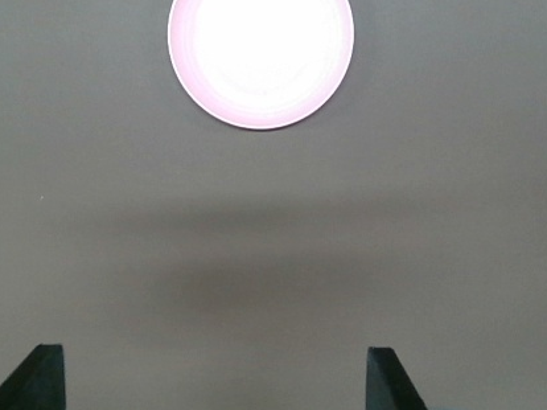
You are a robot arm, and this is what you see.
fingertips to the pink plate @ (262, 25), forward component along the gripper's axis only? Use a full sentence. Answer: Only counting the approach direction, the pink plate @ (262, 25) is forward of the fingertip plane by 406 mm.
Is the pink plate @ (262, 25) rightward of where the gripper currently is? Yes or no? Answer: Yes
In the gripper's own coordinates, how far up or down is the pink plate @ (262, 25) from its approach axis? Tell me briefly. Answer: Shift 177 mm up.
